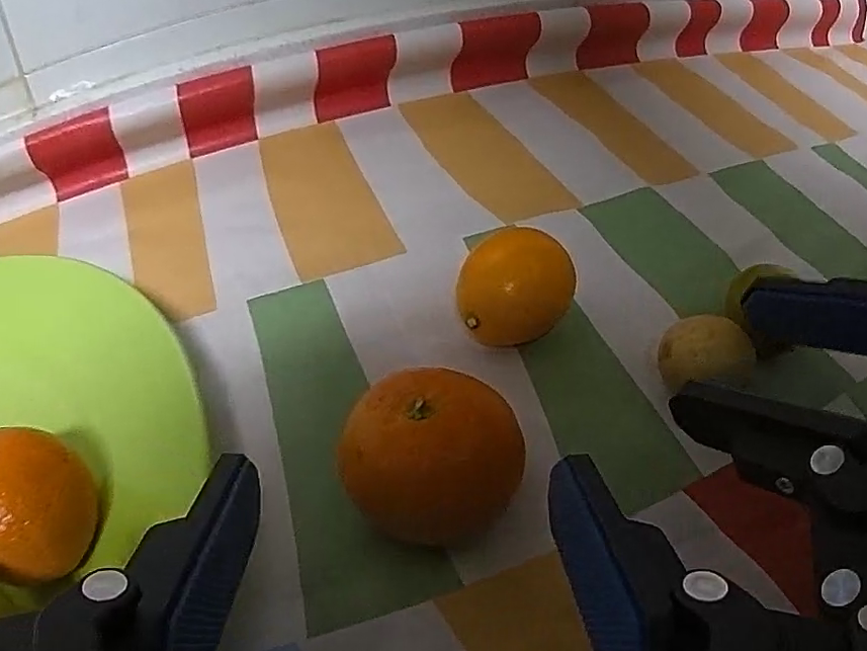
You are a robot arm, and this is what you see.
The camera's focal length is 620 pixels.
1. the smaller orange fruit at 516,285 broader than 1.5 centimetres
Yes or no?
Yes.
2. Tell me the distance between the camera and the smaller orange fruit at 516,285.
17.0 centimetres from the camera.
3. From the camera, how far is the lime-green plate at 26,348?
About 18.2 centimetres from the camera.
